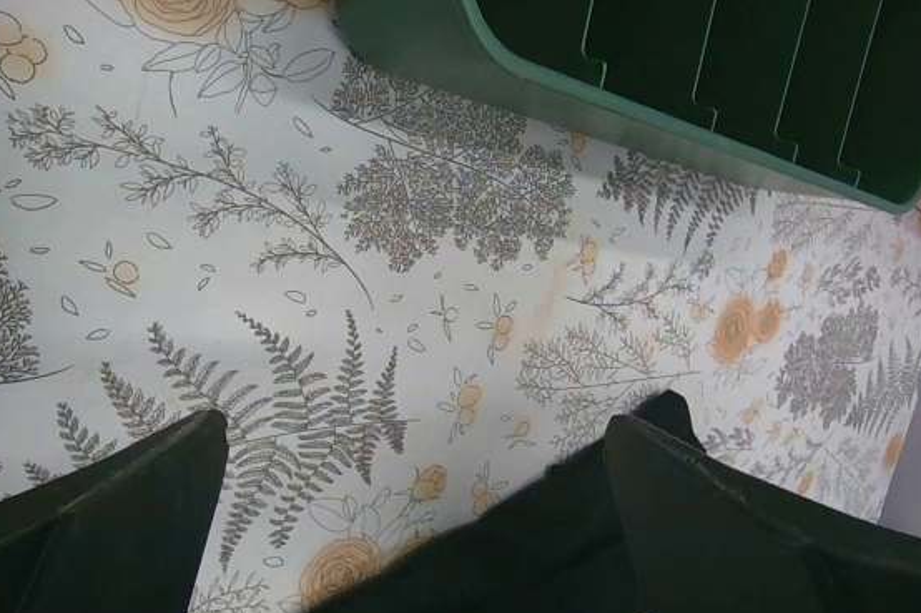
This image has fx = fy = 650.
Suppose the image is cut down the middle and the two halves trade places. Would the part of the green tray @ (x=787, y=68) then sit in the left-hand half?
Yes
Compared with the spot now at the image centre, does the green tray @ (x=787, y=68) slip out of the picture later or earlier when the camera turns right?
Later
